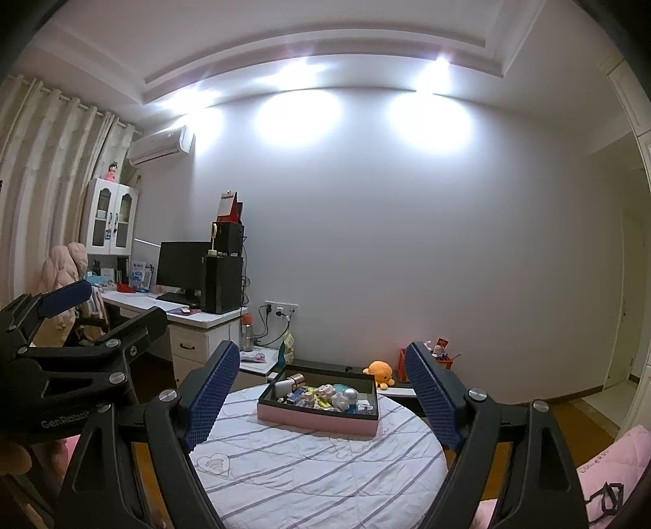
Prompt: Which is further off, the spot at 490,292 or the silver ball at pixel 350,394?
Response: spot at 490,292

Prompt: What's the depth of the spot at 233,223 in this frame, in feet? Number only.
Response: 5.0

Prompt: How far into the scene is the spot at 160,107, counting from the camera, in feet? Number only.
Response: 5.6

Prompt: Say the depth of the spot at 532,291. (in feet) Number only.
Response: 4.7

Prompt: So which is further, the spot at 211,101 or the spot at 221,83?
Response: spot at 211,101

